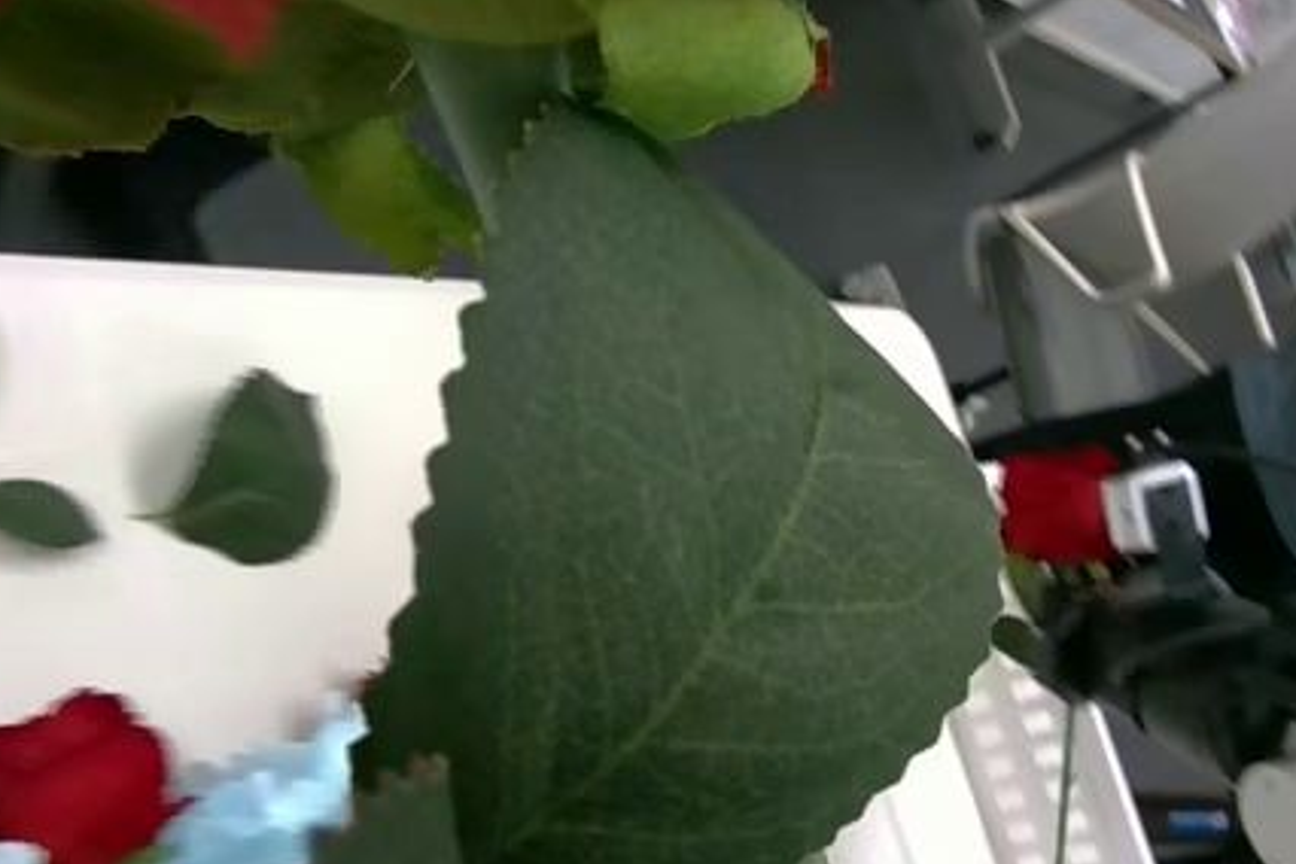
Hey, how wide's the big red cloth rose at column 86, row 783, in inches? ~2.3 inches
